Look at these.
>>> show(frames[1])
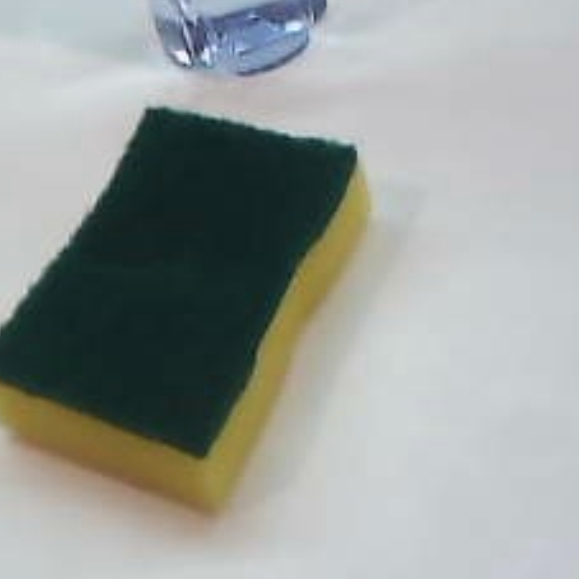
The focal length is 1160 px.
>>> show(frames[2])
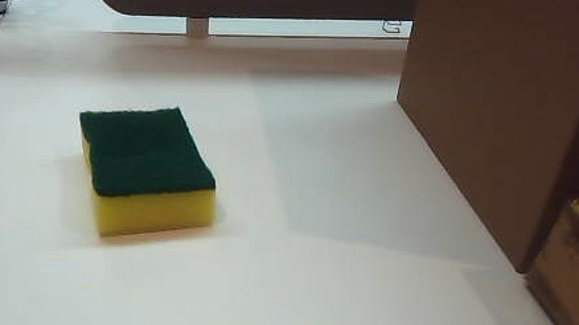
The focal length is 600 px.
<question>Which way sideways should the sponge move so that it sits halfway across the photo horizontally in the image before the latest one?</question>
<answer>right</answer>
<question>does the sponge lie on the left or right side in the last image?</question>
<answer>left</answer>
